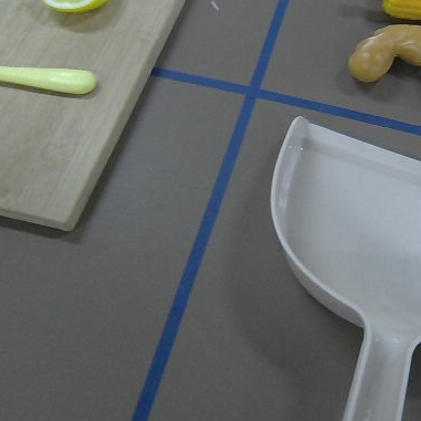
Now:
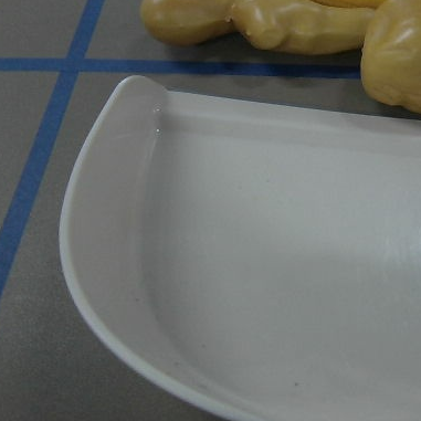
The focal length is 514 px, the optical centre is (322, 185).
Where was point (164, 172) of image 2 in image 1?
[301, 175]
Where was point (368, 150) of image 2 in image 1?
[418, 185]
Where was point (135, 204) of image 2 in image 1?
[285, 191]
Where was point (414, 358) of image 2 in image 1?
[420, 304]
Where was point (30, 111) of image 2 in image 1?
[227, 120]
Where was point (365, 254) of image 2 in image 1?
[405, 245]
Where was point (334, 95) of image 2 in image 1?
[405, 144]
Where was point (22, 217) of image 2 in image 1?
[224, 185]
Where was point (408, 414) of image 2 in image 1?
[411, 329]
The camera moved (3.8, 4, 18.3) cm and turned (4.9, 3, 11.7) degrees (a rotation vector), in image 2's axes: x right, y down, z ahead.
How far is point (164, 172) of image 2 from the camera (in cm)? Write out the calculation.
Same point in image 1: (301, 175)
Lens distortion: small
Corrected for the turn = (301, 175) rotated by (-4.9, -3, -11.7) degrees = (277, 226)
Disparity in x = 277 - 164 = 113 px
Pixels from centre = 277 - 322 = -45 px
Depth = (focal length × move right - pixels from centre × move ahead) / disparity = (514 × 3.8 - (-45) × 18.3) / 113 = (1953.2 - (-823.5)) / 113 = 2776.7 / 113 = 24.6 cm
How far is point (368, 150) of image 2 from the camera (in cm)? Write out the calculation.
Same point in image 1: (418, 185)
Lens distortion: small
Corrected for the turn = (418, 185) rotated by (-4.9, -3, -11.7) degrees = (393, 212)
Disparity in y = 212 - 150 = 62 px
Pixels from centre = 212 - 185 = 27 px
Depth = (focal length × move down - pixels from centre × move ahead) / disparity = (514 × 4 - 27 × 18.3) / 62 = (2056 - 494.1) / 62 = 1561.9 / 62 = 25.2 cm
